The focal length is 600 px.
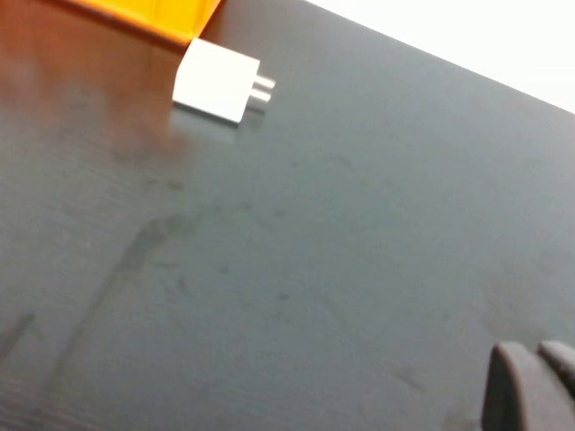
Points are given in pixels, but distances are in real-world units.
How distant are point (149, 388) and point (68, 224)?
4.44 inches

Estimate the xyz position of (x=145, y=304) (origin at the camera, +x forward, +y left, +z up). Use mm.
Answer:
(340, 79, -50)

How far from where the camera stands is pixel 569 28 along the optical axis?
615mm

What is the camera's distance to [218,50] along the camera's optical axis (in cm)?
46.0

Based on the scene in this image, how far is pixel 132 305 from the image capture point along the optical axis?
337 millimetres

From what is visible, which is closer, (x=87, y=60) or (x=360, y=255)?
(x=360, y=255)

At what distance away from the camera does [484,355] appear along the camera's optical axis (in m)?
0.388

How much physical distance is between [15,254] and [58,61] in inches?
6.94

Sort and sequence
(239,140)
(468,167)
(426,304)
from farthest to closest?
(468,167) > (239,140) > (426,304)

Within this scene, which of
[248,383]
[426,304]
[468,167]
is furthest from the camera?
[468,167]

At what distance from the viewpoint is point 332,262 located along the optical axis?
40.2cm

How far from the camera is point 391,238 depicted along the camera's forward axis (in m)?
0.434

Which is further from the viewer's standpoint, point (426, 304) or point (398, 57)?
point (398, 57)

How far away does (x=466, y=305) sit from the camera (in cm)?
41.2

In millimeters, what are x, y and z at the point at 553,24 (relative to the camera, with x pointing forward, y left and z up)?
(614, -266, 191)

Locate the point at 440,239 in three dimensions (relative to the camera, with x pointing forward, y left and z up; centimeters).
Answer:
(44.8, -11.3, -1.8)

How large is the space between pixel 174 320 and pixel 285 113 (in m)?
0.216

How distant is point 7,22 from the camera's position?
0.459 m

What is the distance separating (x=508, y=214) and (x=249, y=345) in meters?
0.261

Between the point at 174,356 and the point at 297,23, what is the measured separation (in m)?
0.375

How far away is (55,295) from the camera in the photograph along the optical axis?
0.328 meters

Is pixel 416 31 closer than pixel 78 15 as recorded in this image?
No

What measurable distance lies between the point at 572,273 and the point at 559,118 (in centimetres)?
21.8
